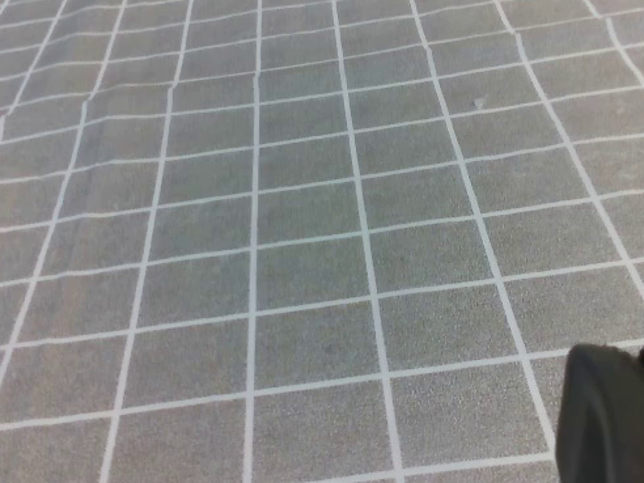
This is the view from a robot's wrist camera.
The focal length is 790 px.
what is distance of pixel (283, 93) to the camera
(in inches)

roughly 19.0 in

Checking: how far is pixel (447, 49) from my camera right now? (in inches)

roughly 19.5 in

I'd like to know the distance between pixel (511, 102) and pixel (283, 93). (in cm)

roughly 13.5 cm

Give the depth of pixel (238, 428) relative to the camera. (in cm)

roughly 30.9 cm

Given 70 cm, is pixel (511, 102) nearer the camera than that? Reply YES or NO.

YES

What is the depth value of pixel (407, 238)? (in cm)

roughly 37.0 cm

